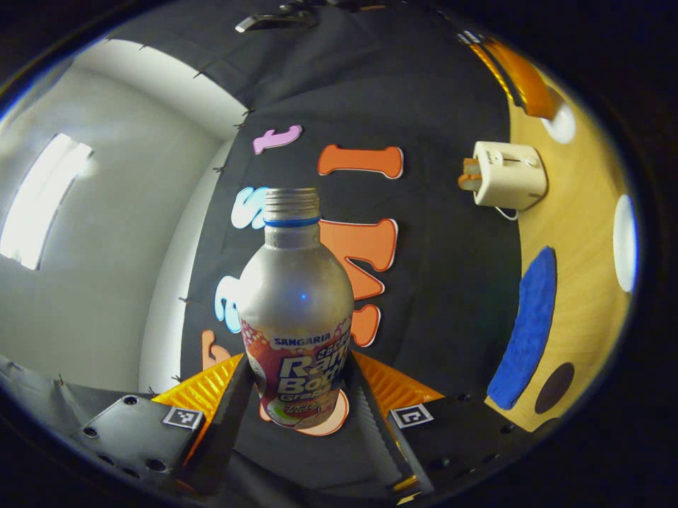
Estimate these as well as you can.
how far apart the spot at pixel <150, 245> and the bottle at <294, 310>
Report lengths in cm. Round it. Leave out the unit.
150
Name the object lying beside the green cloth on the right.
The cloth is blue, not green; a dark round item lies beside it.
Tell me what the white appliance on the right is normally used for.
It is normally used for toasting slices of bread.
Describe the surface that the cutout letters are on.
The letters are on a black, fabric-like surface.
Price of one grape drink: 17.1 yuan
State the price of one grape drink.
One grape drink costs 17.1 yuan.
